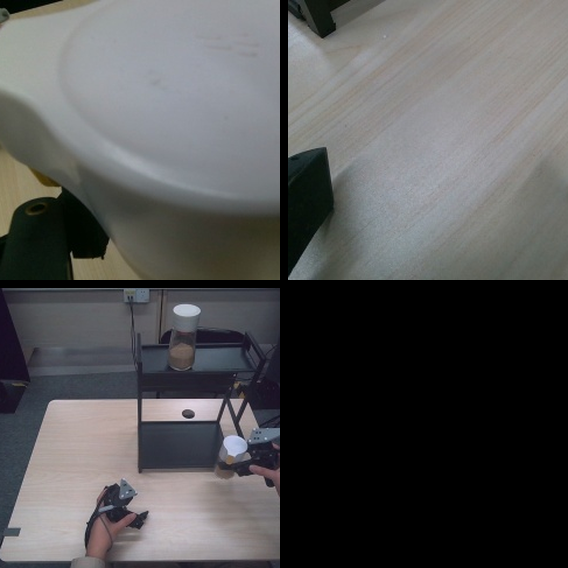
In the real scene, the spot at pixel <17, 176> and the spot at pixel <10, 169> are separated by 0.012 m, point to point.
The depth at the spot at pixel <17, 176> is 0.244 m.
The spot at pixel <15, 202> appears at a camera distance of 0.226 m.
The distance from the camera to the spot at pixel <17, 175> comes out to 0.245 m.
Judging by eye, the spot at pixel <10, 169> is 0.251 m from the camera.
Measured in 3D, the distance from the spot at pixel <15, 202> to the spot at pixel <17, 175> is 0.028 m.
